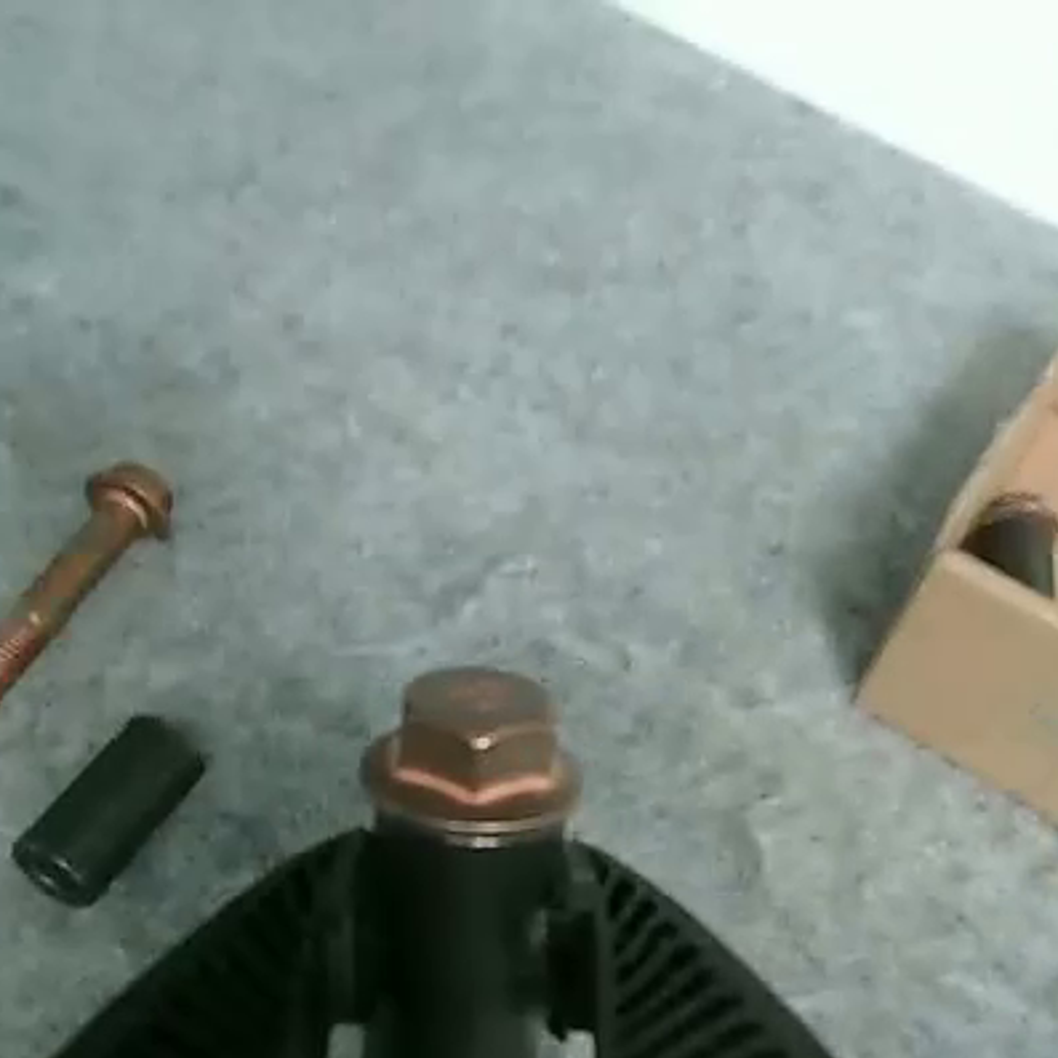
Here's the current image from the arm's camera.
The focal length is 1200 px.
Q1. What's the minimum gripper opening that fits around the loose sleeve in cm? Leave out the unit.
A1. 1.8

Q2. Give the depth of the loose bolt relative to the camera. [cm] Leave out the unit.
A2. 25.0

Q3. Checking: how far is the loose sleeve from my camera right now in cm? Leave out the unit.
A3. 21.9

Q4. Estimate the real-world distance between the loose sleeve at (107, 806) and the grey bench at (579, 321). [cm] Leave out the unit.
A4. 20.6

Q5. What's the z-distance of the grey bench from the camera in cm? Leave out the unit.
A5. 35.5

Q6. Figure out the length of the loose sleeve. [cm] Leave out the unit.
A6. 3.7

